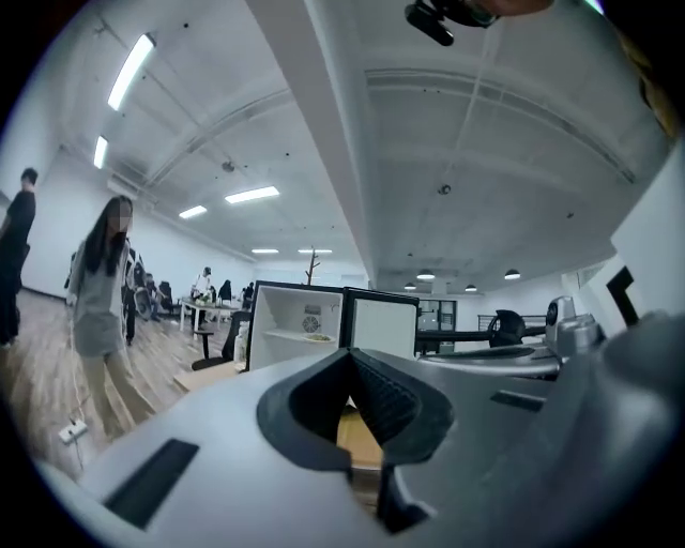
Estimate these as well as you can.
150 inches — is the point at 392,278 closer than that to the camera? No
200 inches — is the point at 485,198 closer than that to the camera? Yes
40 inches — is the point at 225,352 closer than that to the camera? No
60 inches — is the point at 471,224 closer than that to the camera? No
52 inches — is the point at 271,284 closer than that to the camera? Yes
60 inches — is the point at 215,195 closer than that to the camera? No
